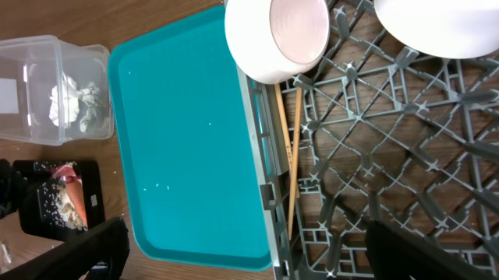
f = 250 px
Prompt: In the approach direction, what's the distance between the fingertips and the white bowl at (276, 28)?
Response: 18.2 centimetres from the fingertips.

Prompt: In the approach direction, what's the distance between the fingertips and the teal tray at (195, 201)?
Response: 28.5 centimetres from the fingertips.

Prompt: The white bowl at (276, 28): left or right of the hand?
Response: Pretty sure it's right.

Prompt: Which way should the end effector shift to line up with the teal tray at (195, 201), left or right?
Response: Pretty sure it's left.

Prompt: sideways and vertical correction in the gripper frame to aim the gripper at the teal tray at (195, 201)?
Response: It's 9.3 centimetres to the left and 21.2 centimetres down in the gripper's frame.

